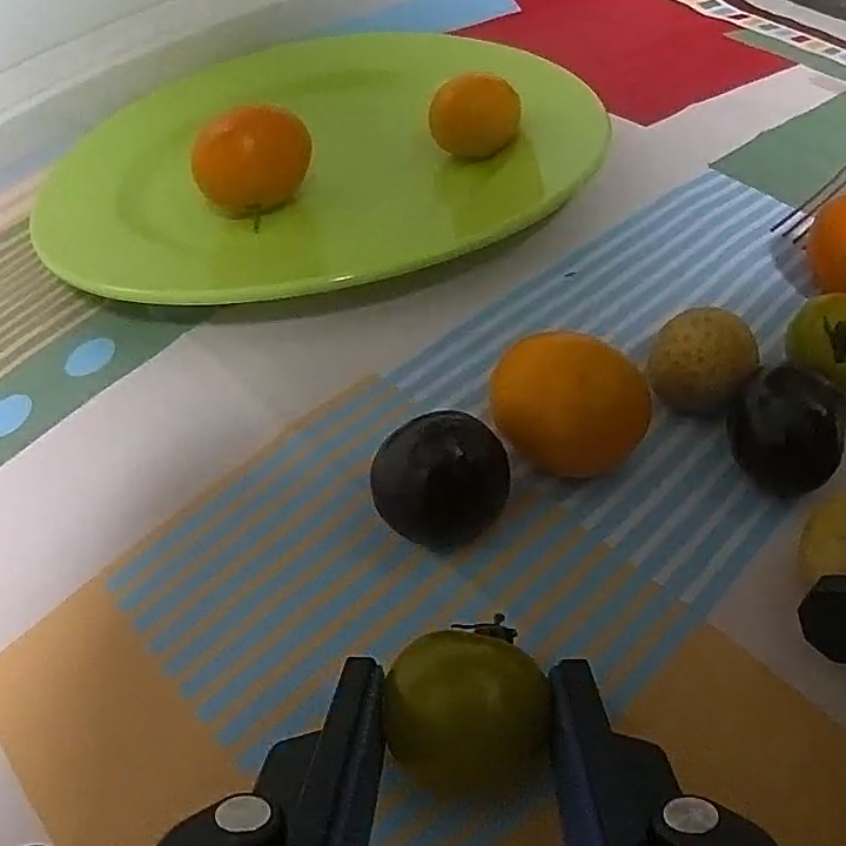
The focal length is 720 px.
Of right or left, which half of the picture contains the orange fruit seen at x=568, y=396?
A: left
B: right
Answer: B
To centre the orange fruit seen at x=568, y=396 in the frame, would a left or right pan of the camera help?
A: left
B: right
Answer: B
